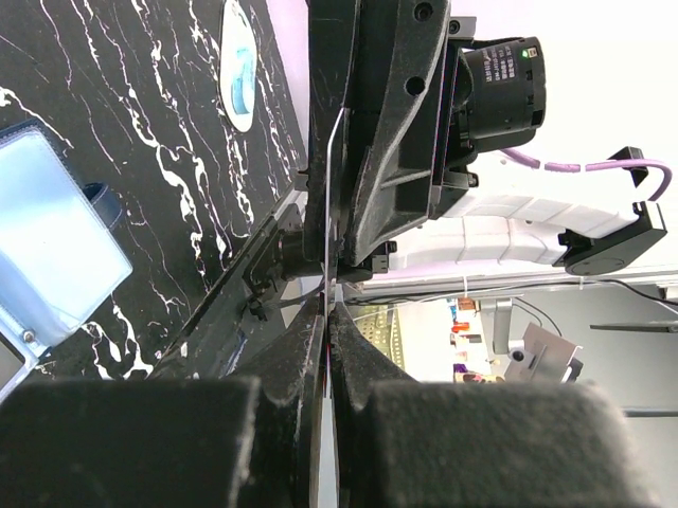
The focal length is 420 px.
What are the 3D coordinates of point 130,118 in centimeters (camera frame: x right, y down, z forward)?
(-14.8, -10.3, 30.5)

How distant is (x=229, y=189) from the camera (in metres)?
0.439

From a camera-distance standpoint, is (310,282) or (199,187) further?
(310,282)

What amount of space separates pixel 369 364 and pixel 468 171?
28.0 cm

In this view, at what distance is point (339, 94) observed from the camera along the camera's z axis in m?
0.176

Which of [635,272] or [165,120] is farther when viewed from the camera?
[635,272]

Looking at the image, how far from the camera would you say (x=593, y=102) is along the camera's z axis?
0.654 metres

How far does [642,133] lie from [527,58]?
0.599 m

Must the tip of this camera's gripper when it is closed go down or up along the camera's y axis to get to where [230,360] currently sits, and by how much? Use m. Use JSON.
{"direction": "down", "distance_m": 0.082}

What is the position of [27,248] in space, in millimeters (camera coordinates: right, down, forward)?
(-149, -4, 202)

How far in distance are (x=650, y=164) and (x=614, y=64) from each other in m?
0.330

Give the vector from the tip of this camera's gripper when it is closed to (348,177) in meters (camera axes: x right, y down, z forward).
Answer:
(0.009, -0.053, 0.028)

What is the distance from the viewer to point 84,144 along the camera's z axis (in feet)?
0.858

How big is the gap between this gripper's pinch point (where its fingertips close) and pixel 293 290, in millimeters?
442

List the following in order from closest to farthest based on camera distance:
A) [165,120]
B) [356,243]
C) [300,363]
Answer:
[300,363]
[356,243]
[165,120]

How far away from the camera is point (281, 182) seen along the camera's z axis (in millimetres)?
589

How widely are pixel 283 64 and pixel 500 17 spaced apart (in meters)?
0.331

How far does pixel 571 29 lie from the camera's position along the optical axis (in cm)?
59.9

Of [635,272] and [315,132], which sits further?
[635,272]

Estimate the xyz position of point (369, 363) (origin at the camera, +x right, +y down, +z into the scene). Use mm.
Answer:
(8, 23, 88)

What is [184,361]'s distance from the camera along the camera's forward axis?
0.338 metres

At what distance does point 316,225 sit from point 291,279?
15.63 inches

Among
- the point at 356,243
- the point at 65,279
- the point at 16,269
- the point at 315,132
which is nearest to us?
the point at 356,243

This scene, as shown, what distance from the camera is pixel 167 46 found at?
360 millimetres

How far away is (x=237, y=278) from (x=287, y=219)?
167 millimetres

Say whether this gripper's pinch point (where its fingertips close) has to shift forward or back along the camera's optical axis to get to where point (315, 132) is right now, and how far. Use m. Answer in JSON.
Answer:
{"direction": "forward", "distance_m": 0.020}

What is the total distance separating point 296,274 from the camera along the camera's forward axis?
535 millimetres
